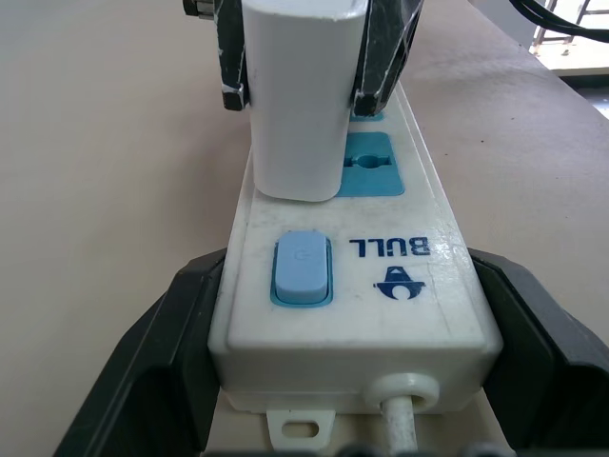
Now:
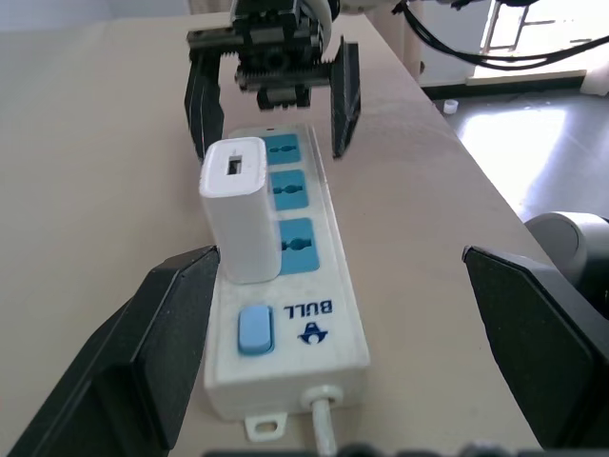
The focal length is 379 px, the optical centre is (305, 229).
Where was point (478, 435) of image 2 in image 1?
out of view
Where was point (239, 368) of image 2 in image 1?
[271, 325]
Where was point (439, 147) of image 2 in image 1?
[535, 88]
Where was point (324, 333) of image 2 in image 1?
[420, 285]
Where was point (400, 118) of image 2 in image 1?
[481, 56]
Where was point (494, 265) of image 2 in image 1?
on the gripper
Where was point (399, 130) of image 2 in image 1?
[481, 68]
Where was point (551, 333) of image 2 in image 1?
on the gripper
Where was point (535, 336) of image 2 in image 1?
on the gripper
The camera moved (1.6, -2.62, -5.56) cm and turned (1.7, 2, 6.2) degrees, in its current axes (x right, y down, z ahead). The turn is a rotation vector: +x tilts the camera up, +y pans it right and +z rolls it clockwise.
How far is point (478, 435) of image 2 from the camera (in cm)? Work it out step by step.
Same point in image 1: out of view, so can't triangulate
Depth ≈ 14.1 cm
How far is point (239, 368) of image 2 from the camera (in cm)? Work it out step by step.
Same point in image 1: (271, 325)
Lens distortion: small
With the camera's turn undone = (271, 325) rotated by (-1.7, -2, -6.2) degrees = (269, 341)
Parallax in x = 269 − 239 = 30 px
Pixels from centre = 269 − 305 = -36 px
Depth = (focal length × move right − pixels from centre × move ahead) / parallax = (379 × 1.6 − (-36) × (-5.56)) / 30 = (606.4 − 200.16) / 30 = 406.24 / 30 = 13.5 cm
